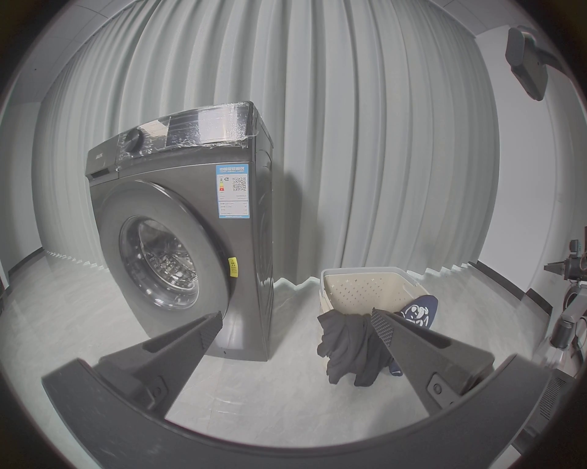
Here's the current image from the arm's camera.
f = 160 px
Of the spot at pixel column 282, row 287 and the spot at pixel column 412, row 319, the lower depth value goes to the spot at pixel column 412, row 319.
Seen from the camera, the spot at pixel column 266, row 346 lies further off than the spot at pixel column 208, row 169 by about 22 cm.
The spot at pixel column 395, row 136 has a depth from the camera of 76 cm.
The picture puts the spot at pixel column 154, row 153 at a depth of 25 cm.
